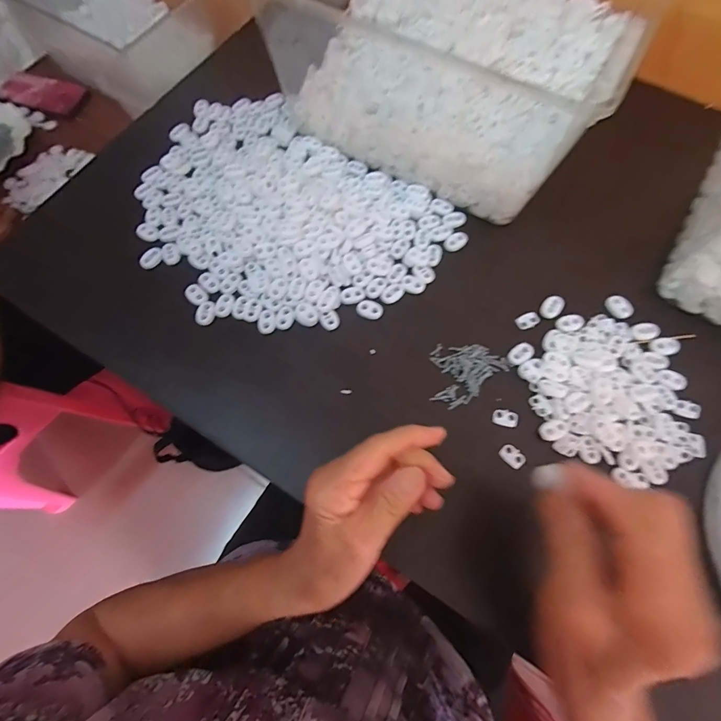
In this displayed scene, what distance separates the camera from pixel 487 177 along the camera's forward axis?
0.351 meters

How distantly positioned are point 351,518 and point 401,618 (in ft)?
0.874

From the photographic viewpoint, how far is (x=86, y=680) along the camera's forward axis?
244mm

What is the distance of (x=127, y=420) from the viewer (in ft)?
3.159

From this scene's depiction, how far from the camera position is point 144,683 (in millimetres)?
259

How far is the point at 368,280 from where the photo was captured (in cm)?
36.0

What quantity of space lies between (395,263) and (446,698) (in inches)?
16.43

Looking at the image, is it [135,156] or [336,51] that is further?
[135,156]

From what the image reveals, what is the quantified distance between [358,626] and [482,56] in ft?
1.828

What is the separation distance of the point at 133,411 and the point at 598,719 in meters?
1.031

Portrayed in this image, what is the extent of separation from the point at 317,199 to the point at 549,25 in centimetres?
29.6

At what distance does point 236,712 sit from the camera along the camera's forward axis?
244mm

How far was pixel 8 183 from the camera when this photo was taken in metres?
0.671

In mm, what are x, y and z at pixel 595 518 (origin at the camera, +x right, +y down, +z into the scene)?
(117, 79, 192)

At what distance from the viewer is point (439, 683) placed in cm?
37.7

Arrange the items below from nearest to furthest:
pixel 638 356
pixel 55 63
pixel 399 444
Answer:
pixel 399 444 < pixel 638 356 < pixel 55 63

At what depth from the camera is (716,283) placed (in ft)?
1.053

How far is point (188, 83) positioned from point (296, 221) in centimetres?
28.7

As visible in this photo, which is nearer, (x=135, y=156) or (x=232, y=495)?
(x=135, y=156)

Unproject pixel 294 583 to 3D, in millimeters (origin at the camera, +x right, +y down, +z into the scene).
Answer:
(-40, 136, 235)

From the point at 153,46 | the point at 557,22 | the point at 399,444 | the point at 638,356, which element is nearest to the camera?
the point at 399,444

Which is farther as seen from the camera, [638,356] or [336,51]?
[336,51]

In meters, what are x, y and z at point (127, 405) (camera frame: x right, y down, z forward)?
(-0.564, 0.108, 0.933)
